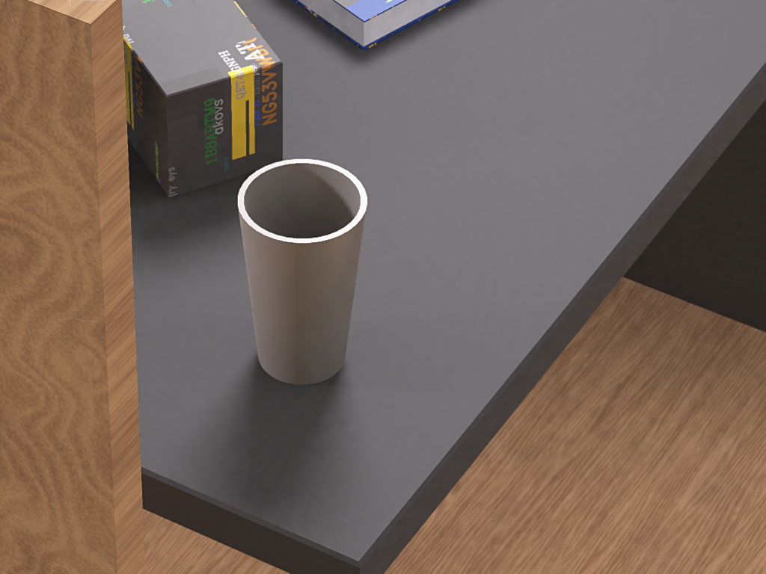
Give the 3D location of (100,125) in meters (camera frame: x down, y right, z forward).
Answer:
(-0.059, -0.103, 1.248)

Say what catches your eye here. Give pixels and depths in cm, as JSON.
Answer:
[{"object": "cup", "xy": [301, 264], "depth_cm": 171.0}]

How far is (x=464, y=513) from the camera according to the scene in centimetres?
287.6

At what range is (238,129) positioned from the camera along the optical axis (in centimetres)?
187.9

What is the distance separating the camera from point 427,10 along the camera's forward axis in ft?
6.610

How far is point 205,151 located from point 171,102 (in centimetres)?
4.5

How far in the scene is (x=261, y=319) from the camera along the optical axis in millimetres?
1755

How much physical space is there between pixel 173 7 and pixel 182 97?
7.6 centimetres

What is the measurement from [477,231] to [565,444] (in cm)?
108.8

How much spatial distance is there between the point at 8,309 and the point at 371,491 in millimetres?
419

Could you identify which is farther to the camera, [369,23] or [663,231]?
[663,231]

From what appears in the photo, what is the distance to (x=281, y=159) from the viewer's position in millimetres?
1909

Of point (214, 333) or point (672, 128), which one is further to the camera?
point (672, 128)

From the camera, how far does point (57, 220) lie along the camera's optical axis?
4.226 ft

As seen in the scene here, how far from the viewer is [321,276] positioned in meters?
1.719

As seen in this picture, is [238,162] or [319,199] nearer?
[319,199]

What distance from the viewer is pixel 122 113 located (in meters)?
1.260

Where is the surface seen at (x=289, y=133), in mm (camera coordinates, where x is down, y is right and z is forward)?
(-87, -53, 1931)
